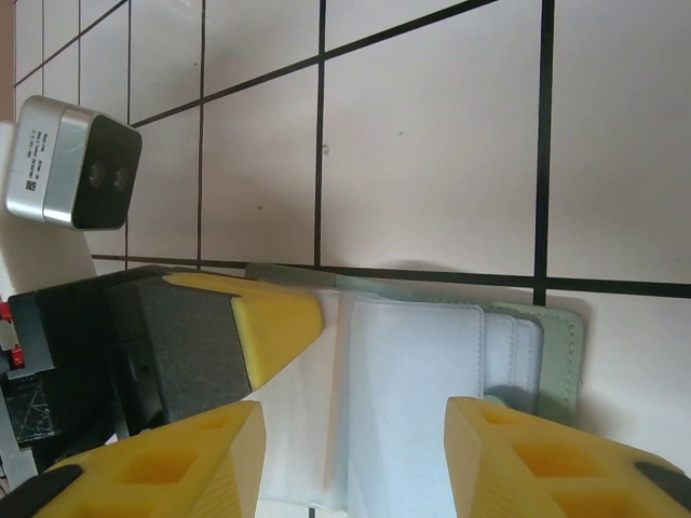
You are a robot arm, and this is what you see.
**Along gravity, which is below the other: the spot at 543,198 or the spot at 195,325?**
The spot at 543,198 is lower.

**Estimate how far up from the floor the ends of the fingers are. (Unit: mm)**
The tips are 76mm up.

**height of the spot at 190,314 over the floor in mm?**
Its height is 67mm.

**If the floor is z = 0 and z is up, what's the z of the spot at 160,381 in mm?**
It's 71mm up.

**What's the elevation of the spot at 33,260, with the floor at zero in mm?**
It's 100mm up.

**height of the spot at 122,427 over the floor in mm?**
It's 79mm up.

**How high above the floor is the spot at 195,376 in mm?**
Its height is 64mm.

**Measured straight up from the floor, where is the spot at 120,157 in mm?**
It's 74mm up.

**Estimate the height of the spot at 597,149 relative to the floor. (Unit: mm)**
Its height is 0mm.

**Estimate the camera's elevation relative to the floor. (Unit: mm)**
It's 149mm up.

